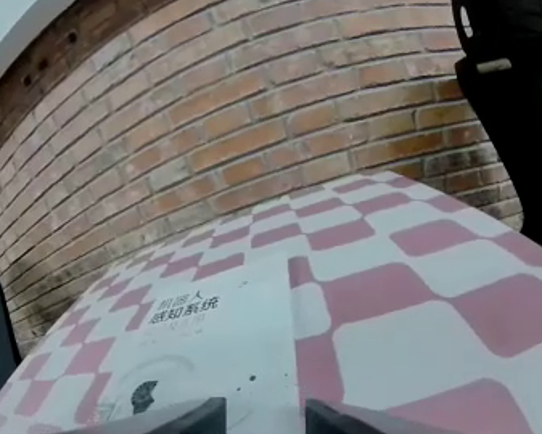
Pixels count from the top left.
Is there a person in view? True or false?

False

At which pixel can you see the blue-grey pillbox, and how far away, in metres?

I'd need a view that shows the blue-grey pillbox, and this one doesn't.

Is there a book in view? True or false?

True

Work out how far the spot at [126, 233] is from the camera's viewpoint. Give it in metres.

About 0.646 metres

